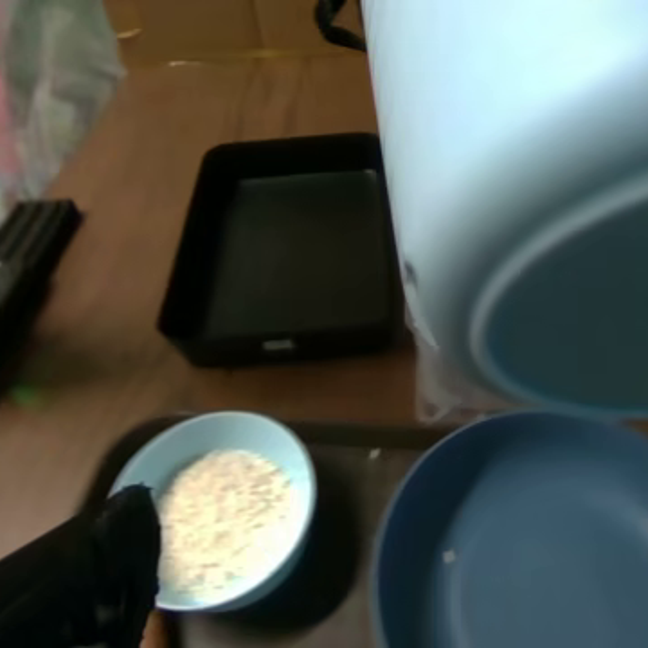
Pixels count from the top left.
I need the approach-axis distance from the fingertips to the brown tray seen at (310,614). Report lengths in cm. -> 16.6 centimeters.
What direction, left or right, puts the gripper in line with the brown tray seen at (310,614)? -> Left.
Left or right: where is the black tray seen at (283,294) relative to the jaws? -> Left.
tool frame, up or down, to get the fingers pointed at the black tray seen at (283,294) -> Down.
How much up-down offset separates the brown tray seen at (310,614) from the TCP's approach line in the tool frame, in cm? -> Down by 22.6 centimeters.
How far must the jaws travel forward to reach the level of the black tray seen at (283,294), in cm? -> 41.0 centimeters.
